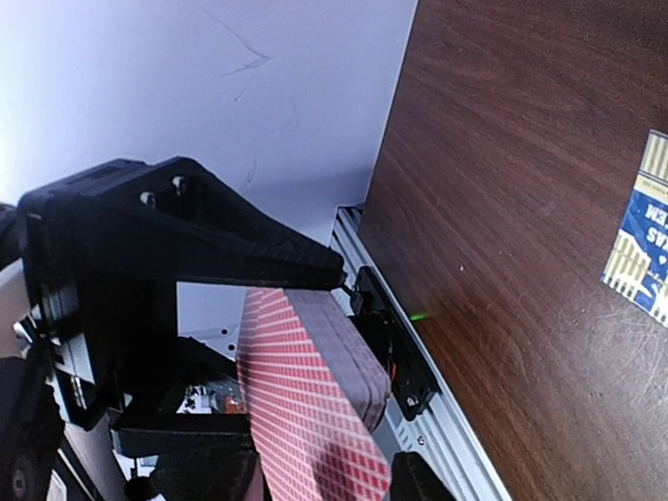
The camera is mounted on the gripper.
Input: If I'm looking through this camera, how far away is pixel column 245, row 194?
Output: 22 inches.
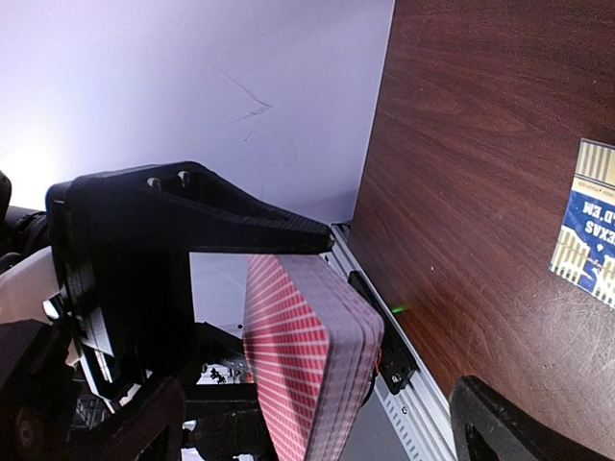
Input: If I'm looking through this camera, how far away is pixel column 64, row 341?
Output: 3 inches.
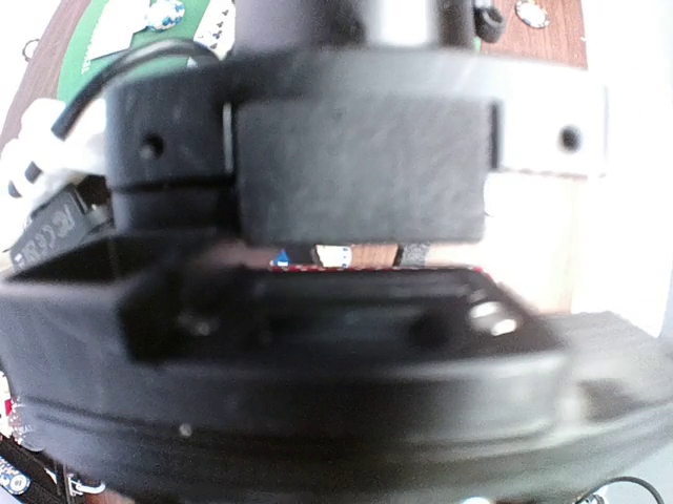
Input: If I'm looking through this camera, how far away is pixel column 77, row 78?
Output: 11 inches.
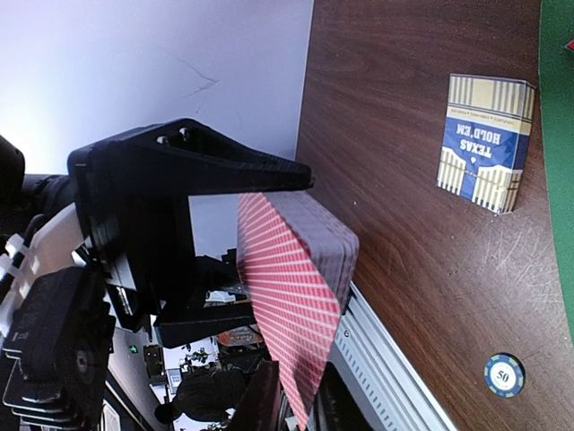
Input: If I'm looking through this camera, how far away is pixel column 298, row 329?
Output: 4 inches.
